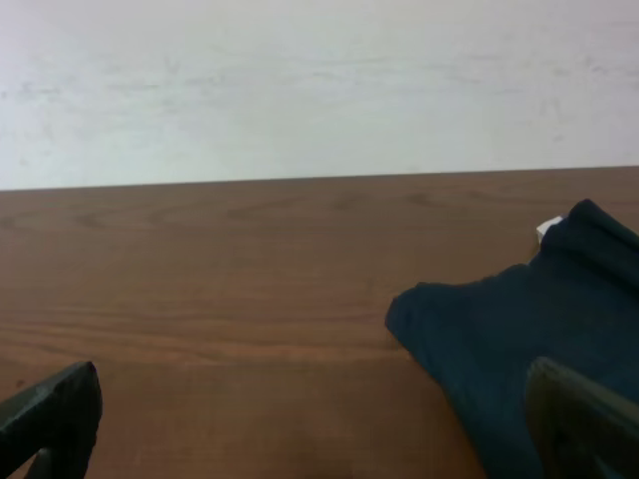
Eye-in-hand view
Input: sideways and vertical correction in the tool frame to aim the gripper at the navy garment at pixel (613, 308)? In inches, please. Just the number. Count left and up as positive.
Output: -8.7, -4.2
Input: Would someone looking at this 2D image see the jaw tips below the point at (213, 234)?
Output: Yep.
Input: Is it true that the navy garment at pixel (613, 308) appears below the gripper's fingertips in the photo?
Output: Nope.
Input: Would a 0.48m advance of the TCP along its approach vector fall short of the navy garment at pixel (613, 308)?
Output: Nope.
